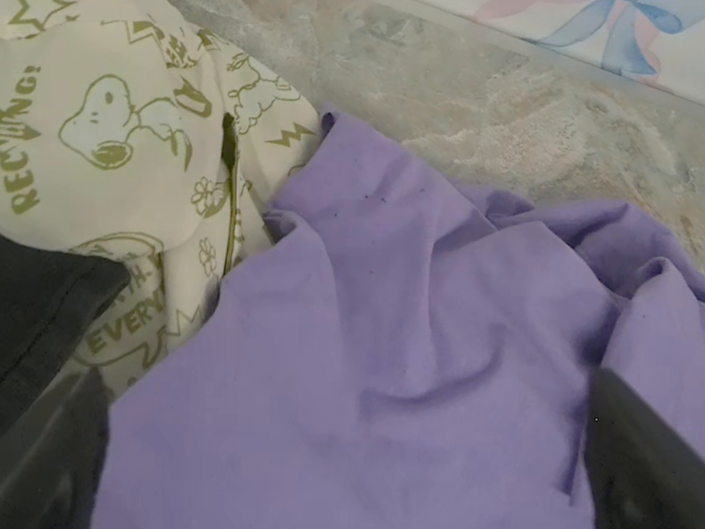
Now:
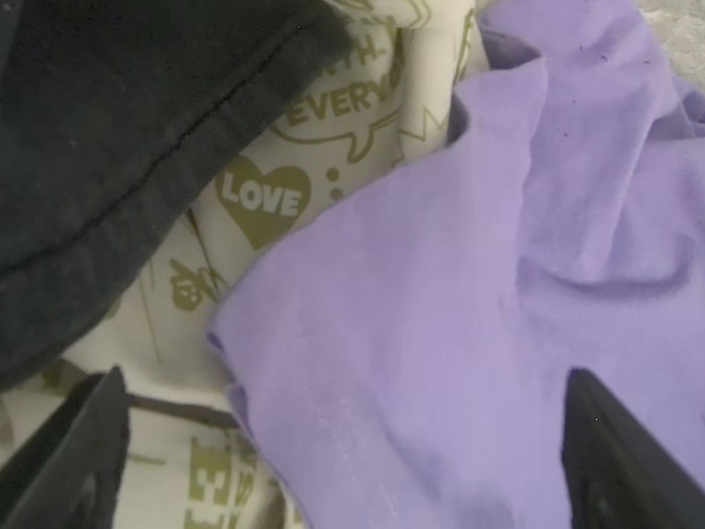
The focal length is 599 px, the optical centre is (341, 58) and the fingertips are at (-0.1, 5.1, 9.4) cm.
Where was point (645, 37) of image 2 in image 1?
[417, 169]
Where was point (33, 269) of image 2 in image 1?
out of view
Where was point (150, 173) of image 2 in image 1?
out of view
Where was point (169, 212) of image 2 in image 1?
out of view
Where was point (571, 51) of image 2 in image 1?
[358, 202]
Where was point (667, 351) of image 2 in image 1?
[502, 432]
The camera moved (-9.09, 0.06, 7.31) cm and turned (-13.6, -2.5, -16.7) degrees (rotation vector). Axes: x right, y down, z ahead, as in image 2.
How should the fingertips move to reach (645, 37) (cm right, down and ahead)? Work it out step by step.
In image 1: (417, 169)
Lens distortion: small
Without the rotation = (417, 169) rotated by (13.6, 2.5, 16.7) degrees = (427, 48)
Shift in x = 427 - 645 = -218 px
Pixels from centre = 427 - 341 = 86 px
Depth = (focal length * move right - pixels from centre * move ahead) / shift = (599 * (-9.09) - 86 * 7.31) / (-218) = (-5444.91 - 628.66) / (-218) = -6073.57 / (-218) = 27.9 cm
Right of the camera = (x - centre x) * depth / focal length = (645 - 341) * 27.9 / 599 = 14.2 cm
Down from the camera = (y - centre y) * depth / focal length = (37 - 58) * 27.9 / 599 = -1.0 cm
From the fingertips = (right, down, depth) - fingertips = (14.2, -1.0, 27.9) - (-0.1, 5.1, 9.4) = (14.3, -6.1, 18.5) cm
If I closed now, would that point be between the fingertips? no
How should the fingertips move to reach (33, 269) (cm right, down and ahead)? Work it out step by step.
In image 1: out of view, so can't triangulate
Depth by eye ~ 9.4 cm
Right of the camera ~ -4.8 cm
Down from the camera ~ 3.1 cm
From the fingertips = (right, down, depth) - fingertips = (-4.8, 3.1, 9.4) - (-0.1, 5.1, 9.4) = (-4.7, -2.0, 0.0) cm
If I closed now, would that point be between the fingertips? no
